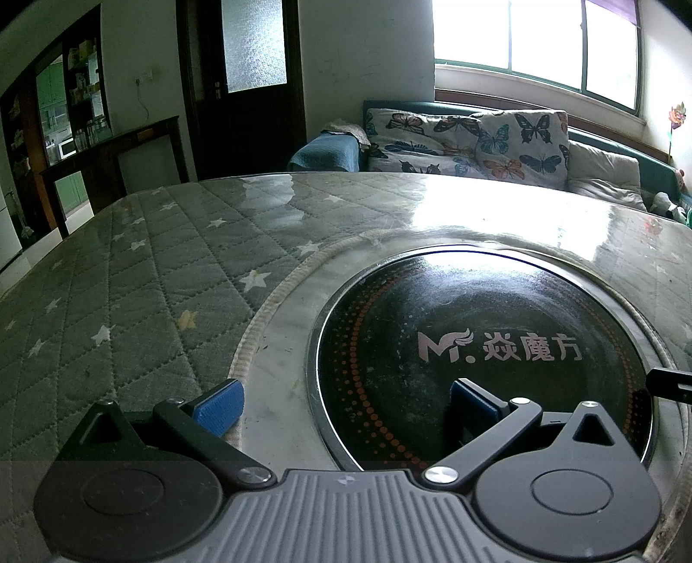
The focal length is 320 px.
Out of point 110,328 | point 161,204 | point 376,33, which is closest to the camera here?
point 110,328

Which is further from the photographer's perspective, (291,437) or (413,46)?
(413,46)

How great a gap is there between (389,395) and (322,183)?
0.34 m

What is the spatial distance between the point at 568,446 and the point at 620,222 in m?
0.47

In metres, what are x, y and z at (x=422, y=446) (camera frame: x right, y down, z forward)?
(0.031, 0.059, 0.125)

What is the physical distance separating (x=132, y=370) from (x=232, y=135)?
2.40 m

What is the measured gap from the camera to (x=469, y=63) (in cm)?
182.0

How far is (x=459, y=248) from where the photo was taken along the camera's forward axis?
259 millimetres

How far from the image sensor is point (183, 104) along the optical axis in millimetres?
1716

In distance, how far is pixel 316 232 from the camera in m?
0.30

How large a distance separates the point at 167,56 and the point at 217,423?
255.0 cm

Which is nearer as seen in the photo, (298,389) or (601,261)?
(298,389)

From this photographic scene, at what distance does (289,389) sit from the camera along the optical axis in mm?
164

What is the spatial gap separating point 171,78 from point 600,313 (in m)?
2.57

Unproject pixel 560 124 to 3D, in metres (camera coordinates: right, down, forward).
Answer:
(1.147, -0.979, 1.258)

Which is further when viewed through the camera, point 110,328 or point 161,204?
point 161,204

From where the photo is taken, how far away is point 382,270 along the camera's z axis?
0.784 feet

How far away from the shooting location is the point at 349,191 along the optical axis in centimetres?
39.1

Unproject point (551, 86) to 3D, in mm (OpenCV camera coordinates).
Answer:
(1565, -1692, 1684)

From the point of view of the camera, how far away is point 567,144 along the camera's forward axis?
4.261 ft

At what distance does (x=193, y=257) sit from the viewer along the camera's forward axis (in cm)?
28.0

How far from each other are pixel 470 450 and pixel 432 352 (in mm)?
110

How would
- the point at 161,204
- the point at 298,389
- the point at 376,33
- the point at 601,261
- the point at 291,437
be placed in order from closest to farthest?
the point at 291,437 < the point at 298,389 < the point at 601,261 < the point at 161,204 < the point at 376,33
